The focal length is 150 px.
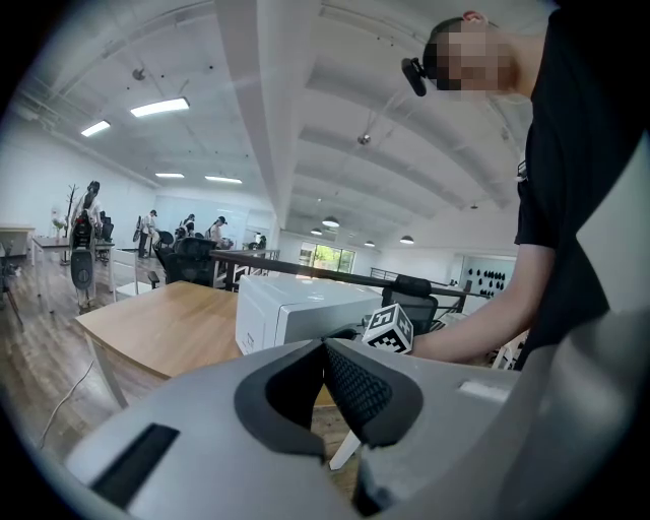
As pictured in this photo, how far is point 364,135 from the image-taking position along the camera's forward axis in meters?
1.80

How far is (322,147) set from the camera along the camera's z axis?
3125 mm

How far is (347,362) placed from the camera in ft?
0.24

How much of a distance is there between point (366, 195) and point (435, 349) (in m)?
5.18

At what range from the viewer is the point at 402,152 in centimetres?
272.6

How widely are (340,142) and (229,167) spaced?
3.73 metres

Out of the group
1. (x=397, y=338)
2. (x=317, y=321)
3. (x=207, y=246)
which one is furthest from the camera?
(x=207, y=246)

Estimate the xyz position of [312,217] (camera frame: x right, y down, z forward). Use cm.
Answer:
(-50.0, -176.0, 609.1)

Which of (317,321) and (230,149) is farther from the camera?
(230,149)

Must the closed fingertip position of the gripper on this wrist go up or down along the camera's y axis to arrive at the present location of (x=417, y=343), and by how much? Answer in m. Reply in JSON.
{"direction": "down", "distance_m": 0.102}

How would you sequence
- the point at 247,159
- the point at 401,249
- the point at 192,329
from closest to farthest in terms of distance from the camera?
the point at 192,329, the point at 247,159, the point at 401,249

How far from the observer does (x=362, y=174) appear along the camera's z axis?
12.527 feet

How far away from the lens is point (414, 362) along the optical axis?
62 millimetres

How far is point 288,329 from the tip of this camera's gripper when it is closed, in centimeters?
19.7

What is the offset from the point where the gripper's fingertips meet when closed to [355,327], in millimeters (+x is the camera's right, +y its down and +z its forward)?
(65, 102, 227)

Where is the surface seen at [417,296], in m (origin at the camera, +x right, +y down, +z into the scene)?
(0.882, 0.333, 1.300)

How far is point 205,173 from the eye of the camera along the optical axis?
4060 mm

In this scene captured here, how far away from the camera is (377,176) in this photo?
12.324 ft

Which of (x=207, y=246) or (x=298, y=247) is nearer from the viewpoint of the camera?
(x=207, y=246)

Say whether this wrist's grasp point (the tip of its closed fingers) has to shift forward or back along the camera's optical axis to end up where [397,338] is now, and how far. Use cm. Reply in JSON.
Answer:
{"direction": "forward", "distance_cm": 11.7}

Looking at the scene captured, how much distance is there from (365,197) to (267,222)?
3.67 meters

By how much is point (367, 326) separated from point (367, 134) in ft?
8.34

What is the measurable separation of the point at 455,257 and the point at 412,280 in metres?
4.91

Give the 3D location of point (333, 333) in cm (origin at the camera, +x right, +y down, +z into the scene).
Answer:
(2.2, 17.5, 34.6)

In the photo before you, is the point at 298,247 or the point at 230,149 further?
the point at 298,247

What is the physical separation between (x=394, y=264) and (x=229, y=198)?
661.6 centimetres

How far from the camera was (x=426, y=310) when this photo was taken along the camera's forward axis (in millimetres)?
1256
